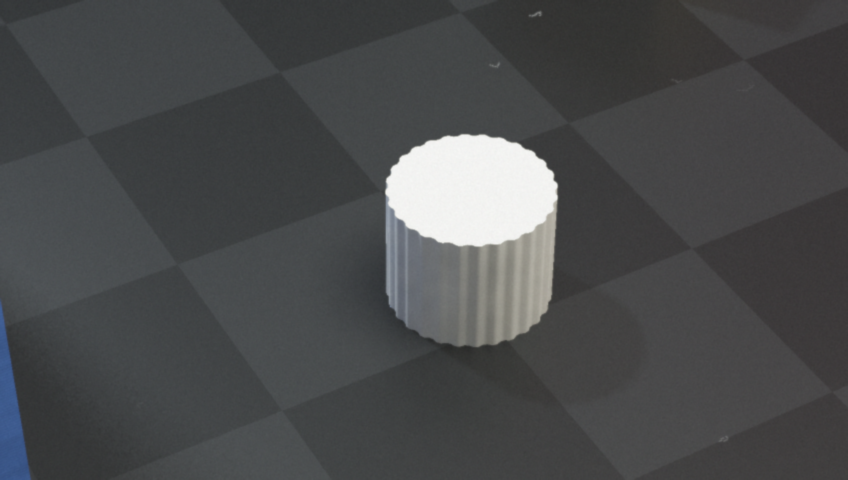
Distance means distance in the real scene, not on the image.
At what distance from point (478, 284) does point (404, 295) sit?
19 mm

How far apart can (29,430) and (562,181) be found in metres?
0.129

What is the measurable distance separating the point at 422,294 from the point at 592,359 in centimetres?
3.6

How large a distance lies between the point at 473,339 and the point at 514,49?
3.91 inches

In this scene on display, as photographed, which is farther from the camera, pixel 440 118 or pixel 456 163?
pixel 440 118

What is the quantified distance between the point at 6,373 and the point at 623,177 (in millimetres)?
155

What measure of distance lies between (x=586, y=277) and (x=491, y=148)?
3.5 centimetres

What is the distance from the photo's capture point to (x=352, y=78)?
0.505 meters

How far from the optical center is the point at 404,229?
428 mm

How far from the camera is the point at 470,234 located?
1.391 feet

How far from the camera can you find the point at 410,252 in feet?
1.409

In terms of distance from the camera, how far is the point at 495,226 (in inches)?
16.77

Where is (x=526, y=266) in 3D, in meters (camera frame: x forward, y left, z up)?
(0.431, -0.020, -0.005)

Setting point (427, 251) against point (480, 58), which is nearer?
point (427, 251)

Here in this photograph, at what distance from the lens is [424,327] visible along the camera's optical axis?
44.0 centimetres

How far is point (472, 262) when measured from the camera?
0.425 meters

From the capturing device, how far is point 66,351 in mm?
438

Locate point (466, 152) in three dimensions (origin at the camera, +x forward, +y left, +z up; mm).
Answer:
(443, -9, 18)

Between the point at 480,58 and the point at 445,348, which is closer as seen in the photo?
the point at 445,348

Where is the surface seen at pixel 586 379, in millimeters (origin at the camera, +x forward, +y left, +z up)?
(433, -32, -27)

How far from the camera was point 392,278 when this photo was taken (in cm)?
44.2
